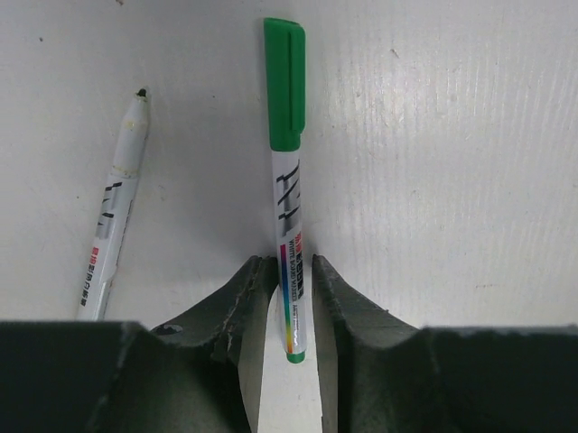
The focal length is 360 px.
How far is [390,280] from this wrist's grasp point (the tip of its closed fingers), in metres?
0.047

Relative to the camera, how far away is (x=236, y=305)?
90 mm

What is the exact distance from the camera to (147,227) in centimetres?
14.3

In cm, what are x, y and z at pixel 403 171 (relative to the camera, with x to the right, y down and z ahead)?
(4.4, -1.9, 13.7)

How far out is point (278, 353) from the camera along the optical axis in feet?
0.567

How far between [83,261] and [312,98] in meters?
0.115

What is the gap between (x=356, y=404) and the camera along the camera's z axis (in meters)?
0.060

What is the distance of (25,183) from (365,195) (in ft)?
0.430

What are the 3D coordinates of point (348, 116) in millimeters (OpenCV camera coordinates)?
(21, -37, 128)

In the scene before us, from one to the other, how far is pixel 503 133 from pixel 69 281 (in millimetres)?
186

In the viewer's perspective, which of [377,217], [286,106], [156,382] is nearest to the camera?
[156,382]

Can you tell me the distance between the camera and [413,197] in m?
0.141

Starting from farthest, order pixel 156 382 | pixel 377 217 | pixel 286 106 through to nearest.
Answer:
pixel 377 217
pixel 286 106
pixel 156 382

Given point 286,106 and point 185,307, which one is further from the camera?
point 185,307

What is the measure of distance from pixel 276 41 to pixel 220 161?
0.047 meters

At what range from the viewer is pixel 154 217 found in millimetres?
141

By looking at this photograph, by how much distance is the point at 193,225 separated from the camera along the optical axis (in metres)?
0.143

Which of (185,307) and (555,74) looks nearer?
(555,74)

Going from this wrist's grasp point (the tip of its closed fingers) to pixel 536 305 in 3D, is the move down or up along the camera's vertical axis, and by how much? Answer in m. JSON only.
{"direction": "down", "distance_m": 0.022}

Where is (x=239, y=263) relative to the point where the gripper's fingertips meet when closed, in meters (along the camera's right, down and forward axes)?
(-0.021, 0.001, 0.002)

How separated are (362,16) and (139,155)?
9.1 centimetres

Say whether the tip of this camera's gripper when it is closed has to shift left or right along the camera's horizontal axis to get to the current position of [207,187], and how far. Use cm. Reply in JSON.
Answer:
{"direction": "left", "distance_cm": 3.2}

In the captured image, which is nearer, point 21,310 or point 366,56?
point 366,56

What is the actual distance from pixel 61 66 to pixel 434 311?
180 mm

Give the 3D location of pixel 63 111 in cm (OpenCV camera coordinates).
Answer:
(-8.0, -3.8, 12.4)

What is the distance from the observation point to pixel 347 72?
0.122m

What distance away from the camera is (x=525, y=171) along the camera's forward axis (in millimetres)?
139
